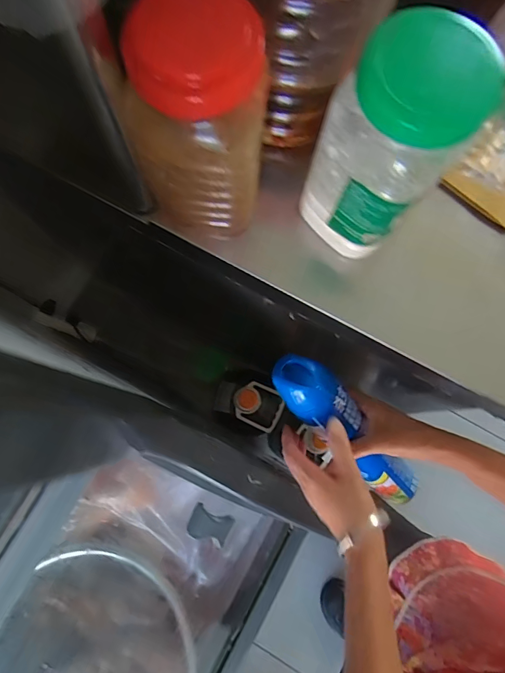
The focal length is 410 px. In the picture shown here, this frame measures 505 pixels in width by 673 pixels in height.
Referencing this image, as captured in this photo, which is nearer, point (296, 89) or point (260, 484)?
point (296, 89)

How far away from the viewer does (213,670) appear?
559mm

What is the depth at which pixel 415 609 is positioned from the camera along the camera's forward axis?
1.902 feet

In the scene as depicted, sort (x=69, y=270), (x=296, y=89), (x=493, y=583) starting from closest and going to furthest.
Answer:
(x=296, y=89)
(x=493, y=583)
(x=69, y=270)

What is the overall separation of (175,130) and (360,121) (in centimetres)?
13.1

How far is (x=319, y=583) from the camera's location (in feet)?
3.588

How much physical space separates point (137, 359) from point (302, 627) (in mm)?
834

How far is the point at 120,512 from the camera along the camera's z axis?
0.574m

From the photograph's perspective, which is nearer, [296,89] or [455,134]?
[455,134]

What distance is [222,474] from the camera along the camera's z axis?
17.41 inches

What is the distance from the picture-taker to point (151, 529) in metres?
0.582

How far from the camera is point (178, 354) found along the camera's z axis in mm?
1104

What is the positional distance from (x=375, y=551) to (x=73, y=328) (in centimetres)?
88.3

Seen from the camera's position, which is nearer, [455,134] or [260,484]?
[455,134]

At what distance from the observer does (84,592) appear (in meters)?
0.615

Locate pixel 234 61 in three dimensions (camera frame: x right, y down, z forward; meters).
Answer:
(-0.012, -0.177, 0.266)

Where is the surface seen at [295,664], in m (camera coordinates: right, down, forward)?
(0.108, 0.838, 1.029)

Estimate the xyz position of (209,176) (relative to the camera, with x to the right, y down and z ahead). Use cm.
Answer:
(-3.5, -12.9, 33.0)

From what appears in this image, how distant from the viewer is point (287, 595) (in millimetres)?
1071

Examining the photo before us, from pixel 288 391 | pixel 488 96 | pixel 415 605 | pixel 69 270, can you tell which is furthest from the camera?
pixel 69 270

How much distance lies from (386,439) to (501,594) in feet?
0.829

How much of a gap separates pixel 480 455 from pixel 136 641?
55.2 cm

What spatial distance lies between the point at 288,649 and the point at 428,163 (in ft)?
3.893
